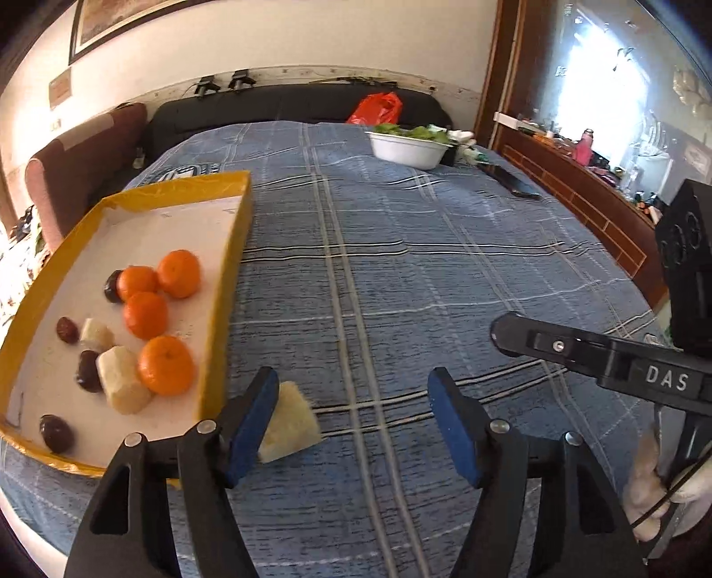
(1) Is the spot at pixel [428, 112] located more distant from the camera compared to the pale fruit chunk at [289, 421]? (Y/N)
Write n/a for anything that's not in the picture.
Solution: Y.
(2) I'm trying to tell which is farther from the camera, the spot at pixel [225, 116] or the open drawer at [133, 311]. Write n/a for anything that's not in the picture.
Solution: n/a
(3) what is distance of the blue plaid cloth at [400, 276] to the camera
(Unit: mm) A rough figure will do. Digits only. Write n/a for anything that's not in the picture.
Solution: 237
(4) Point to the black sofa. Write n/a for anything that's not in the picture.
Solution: [276, 107]
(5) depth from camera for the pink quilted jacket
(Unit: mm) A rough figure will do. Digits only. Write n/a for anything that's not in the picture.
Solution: n/a
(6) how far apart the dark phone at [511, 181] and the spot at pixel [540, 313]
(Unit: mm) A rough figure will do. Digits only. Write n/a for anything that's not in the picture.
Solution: 385
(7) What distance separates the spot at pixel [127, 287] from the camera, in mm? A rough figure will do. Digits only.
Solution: 152
